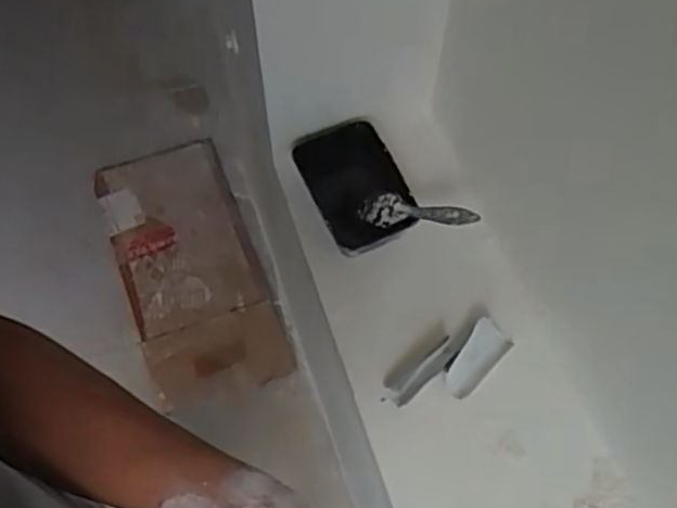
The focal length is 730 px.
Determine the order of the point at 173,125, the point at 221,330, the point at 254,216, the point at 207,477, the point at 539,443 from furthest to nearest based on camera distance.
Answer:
the point at 173,125 → the point at 254,216 → the point at 221,330 → the point at 539,443 → the point at 207,477

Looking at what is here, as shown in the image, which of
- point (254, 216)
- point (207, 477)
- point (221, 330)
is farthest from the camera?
point (254, 216)

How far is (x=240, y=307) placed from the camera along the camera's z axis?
5.140ft

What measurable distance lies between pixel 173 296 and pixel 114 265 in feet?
0.56

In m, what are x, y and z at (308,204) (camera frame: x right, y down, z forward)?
(-0.040, -0.063, 0.962)

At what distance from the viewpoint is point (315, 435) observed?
1.45 m

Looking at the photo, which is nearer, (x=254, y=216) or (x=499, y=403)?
(x=499, y=403)

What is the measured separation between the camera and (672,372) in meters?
0.90

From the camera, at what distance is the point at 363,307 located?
3.114 feet

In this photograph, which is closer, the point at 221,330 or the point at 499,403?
the point at 499,403

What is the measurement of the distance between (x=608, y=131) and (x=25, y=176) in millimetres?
1345

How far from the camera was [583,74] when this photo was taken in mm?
906

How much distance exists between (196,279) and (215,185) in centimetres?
25.1

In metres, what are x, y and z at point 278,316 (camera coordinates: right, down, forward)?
(-0.131, 0.136, 1.561)

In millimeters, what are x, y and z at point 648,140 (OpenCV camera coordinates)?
(385, -139, 940)

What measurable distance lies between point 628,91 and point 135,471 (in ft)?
2.43

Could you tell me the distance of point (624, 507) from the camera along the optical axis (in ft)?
2.71

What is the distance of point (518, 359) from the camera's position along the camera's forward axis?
3.025 ft

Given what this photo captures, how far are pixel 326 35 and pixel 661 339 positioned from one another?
56.5 cm

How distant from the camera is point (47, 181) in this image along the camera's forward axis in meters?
1.73

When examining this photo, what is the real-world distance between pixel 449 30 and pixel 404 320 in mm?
359

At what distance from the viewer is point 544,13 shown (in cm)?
83.9

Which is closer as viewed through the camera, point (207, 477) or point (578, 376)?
point (207, 477)
